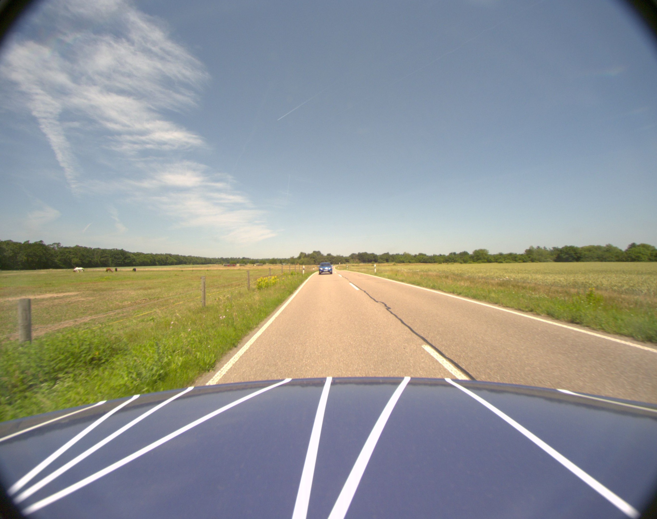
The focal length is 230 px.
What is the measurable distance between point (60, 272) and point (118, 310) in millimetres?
75123

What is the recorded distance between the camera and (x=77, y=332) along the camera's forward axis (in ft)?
25.8

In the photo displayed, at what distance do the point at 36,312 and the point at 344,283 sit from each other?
16590 mm

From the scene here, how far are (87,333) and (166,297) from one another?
7825mm

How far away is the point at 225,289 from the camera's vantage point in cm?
1715

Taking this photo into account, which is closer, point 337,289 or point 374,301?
point 374,301

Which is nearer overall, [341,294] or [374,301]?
[374,301]

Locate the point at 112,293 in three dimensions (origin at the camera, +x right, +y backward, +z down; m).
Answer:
(-16.24, -17.24, 2.34)

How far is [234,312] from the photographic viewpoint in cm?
759

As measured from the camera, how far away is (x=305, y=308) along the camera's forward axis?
8.36m

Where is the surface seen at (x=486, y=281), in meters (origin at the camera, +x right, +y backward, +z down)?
(11.06, -16.31, 1.39)

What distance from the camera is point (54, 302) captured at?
14.3 metres

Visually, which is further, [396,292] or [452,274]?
[452,274]

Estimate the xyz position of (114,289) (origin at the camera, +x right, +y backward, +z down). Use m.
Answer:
(-18.43, -19.71, 2.33)

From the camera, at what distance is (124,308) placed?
11.8 meters

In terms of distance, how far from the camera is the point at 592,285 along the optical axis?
11.4 meters

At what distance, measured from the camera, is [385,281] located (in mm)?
17479

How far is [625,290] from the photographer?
34.2 feet

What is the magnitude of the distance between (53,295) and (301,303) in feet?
70.3

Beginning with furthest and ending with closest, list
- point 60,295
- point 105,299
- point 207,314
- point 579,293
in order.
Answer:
point 60,295
point 105,299
point 579,293
point 207,314

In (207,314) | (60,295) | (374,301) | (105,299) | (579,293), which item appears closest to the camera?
(207,314)

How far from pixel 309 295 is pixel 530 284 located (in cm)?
1413

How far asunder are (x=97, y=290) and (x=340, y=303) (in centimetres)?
2181
